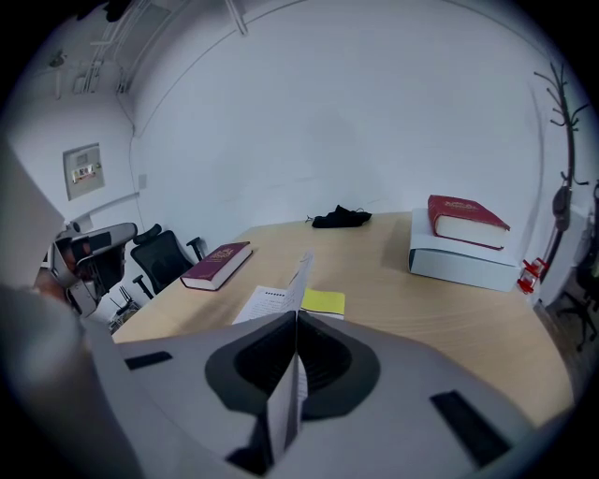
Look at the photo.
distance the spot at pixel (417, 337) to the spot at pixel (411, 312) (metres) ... 0.04
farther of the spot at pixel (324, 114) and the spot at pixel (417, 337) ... spot at pixel (324, 114)
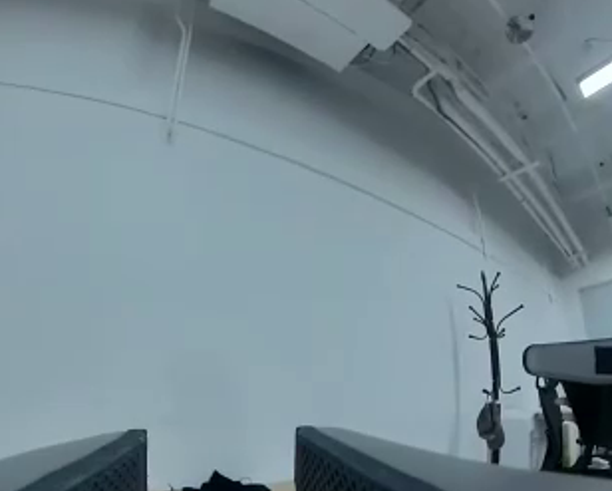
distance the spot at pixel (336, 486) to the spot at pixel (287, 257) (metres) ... 1.14
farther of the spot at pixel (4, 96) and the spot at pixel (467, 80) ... spot at pixel (467, 80)
